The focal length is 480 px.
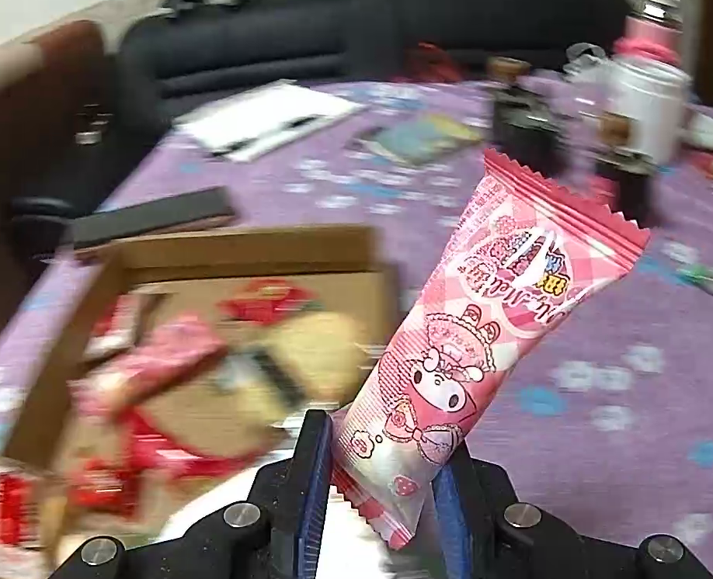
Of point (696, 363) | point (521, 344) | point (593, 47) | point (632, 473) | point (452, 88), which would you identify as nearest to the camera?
point (521, 344)

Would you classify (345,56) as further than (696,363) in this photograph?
Yes

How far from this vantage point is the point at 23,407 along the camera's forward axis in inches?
8.68

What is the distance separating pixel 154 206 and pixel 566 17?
143.6cm

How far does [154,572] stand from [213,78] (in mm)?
1541

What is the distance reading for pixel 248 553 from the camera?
0.234 ft

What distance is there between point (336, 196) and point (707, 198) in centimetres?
35.4

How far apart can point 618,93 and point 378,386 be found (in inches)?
19.06

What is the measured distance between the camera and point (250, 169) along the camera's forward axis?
19.37 inches

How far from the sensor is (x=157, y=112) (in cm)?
139.6

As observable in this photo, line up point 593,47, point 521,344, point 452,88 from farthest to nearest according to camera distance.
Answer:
point 593,47 → point 452,88 → point 521,344

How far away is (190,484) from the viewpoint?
215 millimetres

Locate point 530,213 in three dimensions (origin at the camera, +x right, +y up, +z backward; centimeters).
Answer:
(3.3, 1.4, -8.5)

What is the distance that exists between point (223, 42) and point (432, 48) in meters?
0.668

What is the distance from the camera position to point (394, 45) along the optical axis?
130.4cm

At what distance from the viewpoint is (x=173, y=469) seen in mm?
204

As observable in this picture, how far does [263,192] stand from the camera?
45.0 cm

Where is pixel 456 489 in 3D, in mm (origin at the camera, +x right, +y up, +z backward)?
(19, -39, -86)

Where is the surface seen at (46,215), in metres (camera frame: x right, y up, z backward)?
(-0.838, 0.203, -1.083)

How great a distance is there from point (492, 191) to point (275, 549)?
3.06 inches

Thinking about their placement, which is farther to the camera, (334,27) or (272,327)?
(334,27)

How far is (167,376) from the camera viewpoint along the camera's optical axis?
0.857 ft

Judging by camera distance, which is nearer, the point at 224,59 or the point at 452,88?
the point at 452,88
